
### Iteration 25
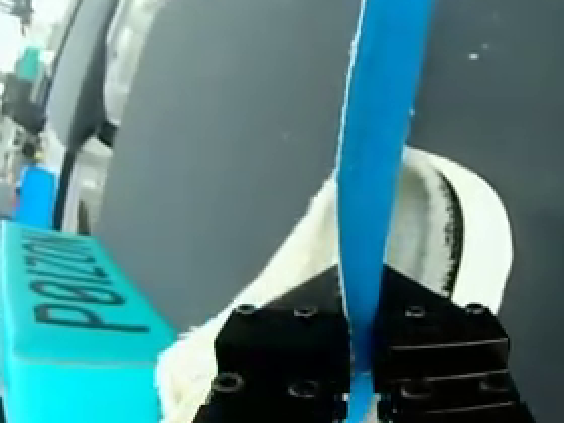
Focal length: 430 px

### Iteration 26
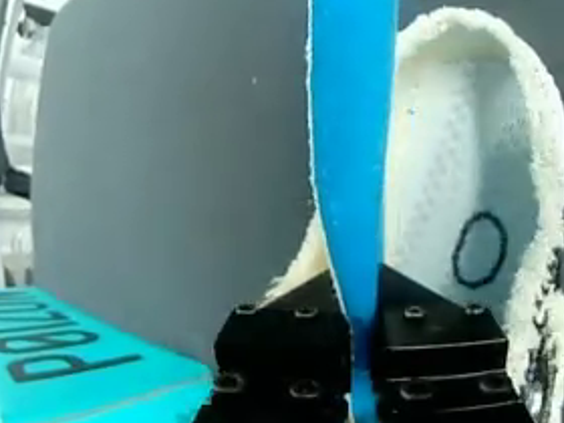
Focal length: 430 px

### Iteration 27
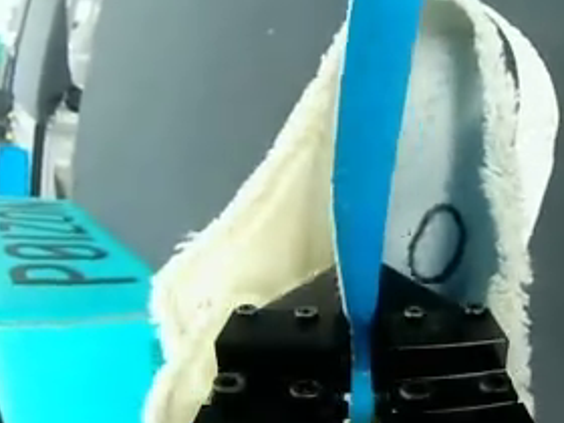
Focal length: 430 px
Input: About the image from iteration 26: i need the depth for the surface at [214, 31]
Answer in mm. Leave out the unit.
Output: 274

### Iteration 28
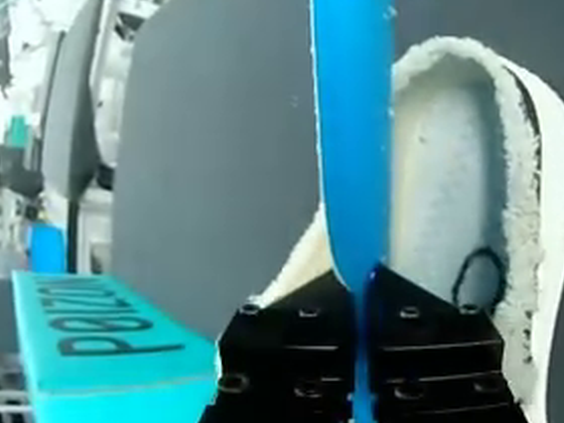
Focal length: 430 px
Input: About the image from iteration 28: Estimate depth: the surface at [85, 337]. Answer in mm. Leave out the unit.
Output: 321
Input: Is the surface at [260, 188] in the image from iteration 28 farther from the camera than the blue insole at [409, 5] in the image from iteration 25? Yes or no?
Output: Yes
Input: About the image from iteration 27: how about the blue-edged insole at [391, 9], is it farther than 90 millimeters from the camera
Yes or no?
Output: No
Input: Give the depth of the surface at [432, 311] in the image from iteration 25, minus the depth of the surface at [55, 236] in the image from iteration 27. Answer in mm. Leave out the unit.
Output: -298
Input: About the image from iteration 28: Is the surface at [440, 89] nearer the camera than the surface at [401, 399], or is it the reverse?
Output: surface at [401, 399]
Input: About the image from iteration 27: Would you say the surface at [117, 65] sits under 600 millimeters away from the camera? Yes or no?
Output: Yes
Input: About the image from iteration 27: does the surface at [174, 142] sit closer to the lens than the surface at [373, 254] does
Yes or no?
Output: No
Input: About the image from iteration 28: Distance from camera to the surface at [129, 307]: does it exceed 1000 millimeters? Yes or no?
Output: No
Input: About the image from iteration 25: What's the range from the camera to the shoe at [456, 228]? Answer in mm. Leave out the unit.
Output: 134
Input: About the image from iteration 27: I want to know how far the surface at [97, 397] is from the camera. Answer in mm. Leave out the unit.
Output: 255
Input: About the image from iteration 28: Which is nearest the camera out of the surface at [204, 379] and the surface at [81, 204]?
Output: surface at [204, 379]
